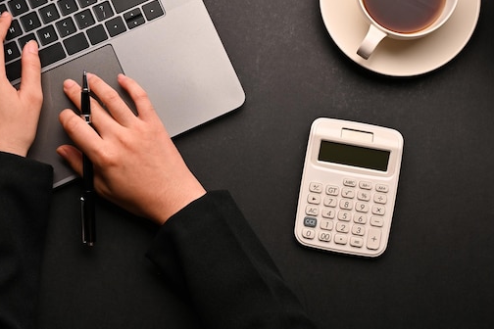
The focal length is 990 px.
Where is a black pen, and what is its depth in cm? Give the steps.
Pixel: (87, 174)
Opposite edges: (85, 72), (89, 245)
Size in the image = sqrt((89 - 85)^2 + (245 - 72)^2) = 173 px
Actual size: about 15.9 cm
Depth = focal length * actual size / size in the image = 990 * 15.9 / 173 = 91.0 cm
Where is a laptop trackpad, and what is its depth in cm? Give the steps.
Pixel: (61, 102)
Opposite edges: (40, 161), (106, 45)
Size in the image = sqrt((106 - 40)^2 + (161 - 45)^2) = 133 px
Actual size: about 12.4 cm
Depth = focal length * actual size / size in the image = 990 * 12.4 / 133 = 92.3 cm
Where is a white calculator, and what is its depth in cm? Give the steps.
Pixel: (348, 187)
Opposite edges: (338, 252), (358, 122)
Size in the image = sqrt((358 - 338)^2 + (252 - 122)^2) = 132 px
Actual size: about 12.2 cm
Depth = focal length * actual size / size in the image = 990 * 12.2 / 132 = 91.5 cm
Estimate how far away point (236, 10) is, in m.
0.95
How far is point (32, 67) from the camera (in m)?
0.90
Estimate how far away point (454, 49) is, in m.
0.92
